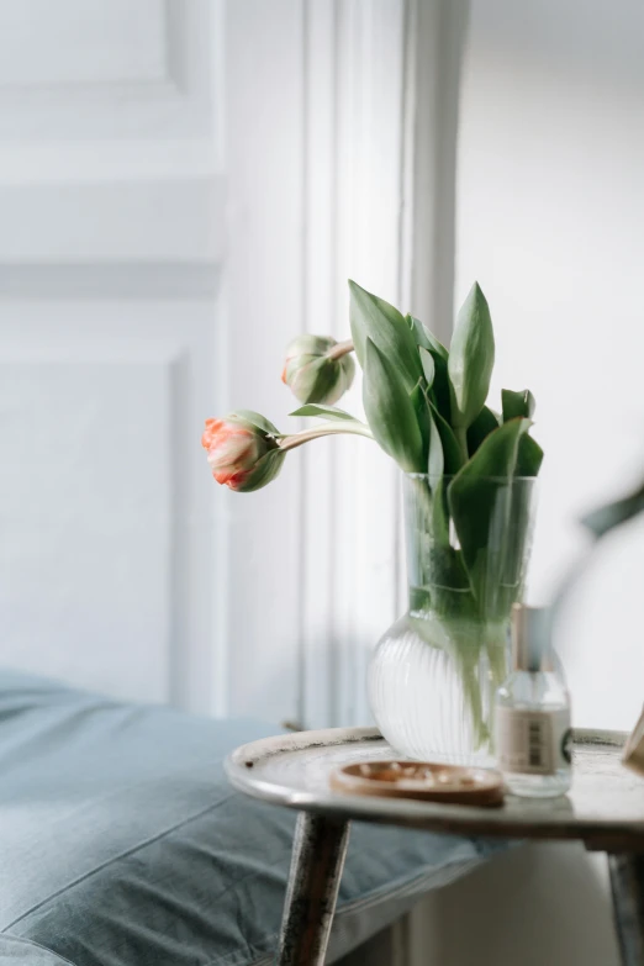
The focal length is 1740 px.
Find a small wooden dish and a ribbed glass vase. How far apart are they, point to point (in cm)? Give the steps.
Small wooden dish: at (421, 782), depth: about 112.1 cm
Ribbed glass vase: at (452, 617), depth: about 125.2 cm
Difference across the image: about 10.1 cm
Depth difference = 125.2 - 112.1 = 13.1 cm
Distance = sqrt(difference across the image^2 + depth difference^2) = sqrt(10.1^2 + 13.1^2) = 16.5 cm
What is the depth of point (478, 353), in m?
1.286
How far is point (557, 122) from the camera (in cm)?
180.2
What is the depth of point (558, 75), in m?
1.802
